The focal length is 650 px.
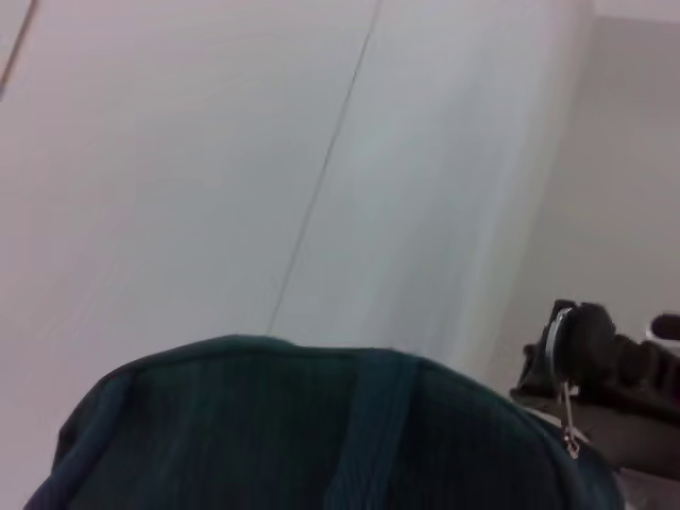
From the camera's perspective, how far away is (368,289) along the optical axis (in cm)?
86.8

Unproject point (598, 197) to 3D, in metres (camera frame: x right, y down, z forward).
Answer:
(0.647, -0.150, 1.592)

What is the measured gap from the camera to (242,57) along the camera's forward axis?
1.787 feet

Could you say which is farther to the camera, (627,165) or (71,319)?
(627,165)

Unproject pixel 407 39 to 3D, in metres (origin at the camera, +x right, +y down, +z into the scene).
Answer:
(0.090, -0.266, 0.792)

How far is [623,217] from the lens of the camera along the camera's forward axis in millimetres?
1564

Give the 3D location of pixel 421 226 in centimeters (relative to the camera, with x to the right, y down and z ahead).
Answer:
(13.2, -4.7, 96.9)

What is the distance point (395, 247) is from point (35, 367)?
21.78 inches

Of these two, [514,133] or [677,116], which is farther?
[677,116]

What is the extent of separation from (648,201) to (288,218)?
120.4cm

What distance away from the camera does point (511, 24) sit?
1103 mm

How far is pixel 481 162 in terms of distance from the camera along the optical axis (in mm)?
1133

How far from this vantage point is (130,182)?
0.476 m

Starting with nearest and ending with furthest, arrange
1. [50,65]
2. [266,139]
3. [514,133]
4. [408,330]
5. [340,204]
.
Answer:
[50,65] < [266,139] < [340,204] < [408,330] < [514,133]

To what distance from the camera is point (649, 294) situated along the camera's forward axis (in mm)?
1501

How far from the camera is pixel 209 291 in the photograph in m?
0.587

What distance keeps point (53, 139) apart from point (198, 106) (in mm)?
131

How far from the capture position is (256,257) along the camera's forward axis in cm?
63.3

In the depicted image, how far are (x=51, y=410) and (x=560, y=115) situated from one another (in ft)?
4.497

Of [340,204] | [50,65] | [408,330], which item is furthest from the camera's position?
[408,330]

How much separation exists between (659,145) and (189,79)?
4.658ft

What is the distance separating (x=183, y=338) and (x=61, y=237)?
0.166 meters

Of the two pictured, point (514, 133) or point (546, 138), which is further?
point (546, 138)
